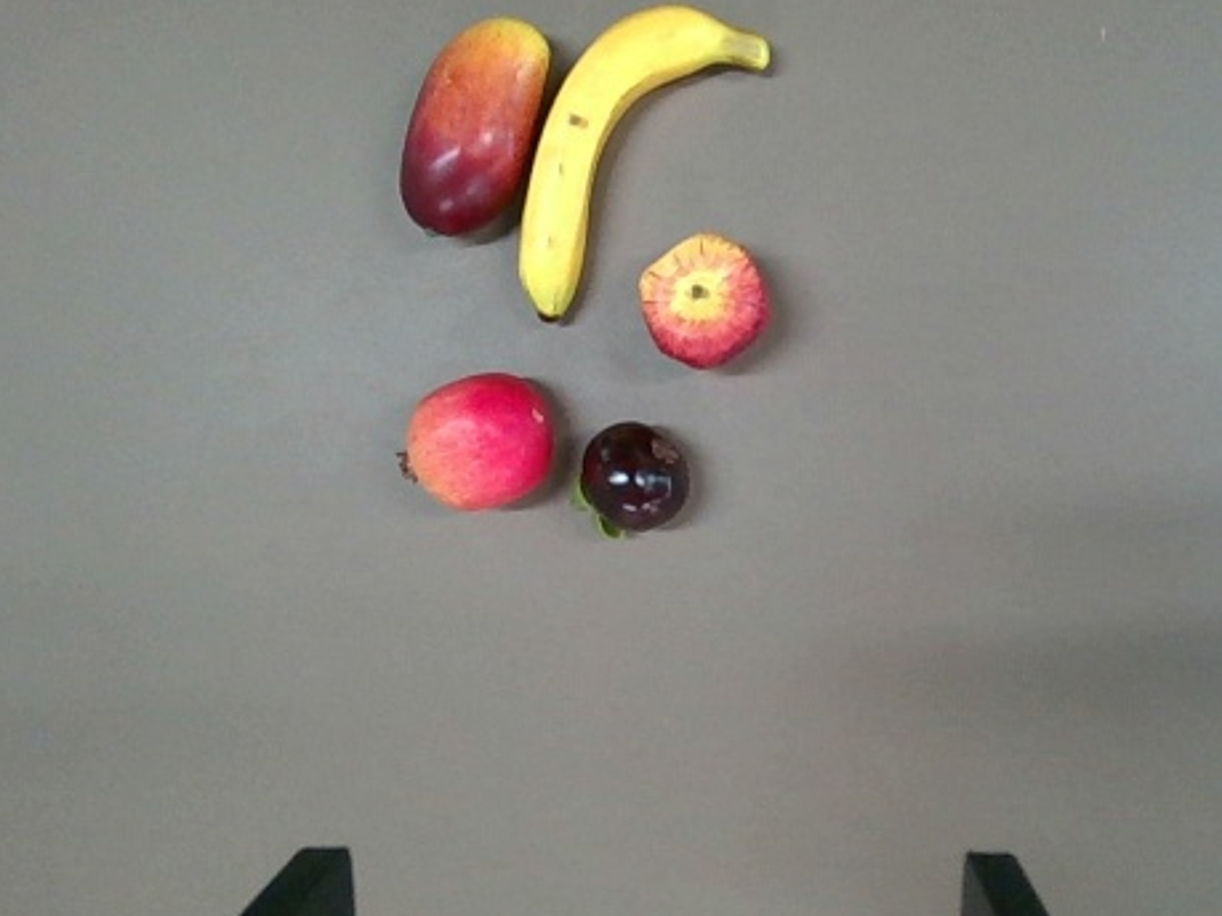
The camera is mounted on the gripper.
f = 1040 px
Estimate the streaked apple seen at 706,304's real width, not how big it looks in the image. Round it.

7 centimeters wide.

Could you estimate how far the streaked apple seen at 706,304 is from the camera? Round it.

53 centimeters from the camera.

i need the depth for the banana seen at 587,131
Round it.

55 centimeters, roughly.

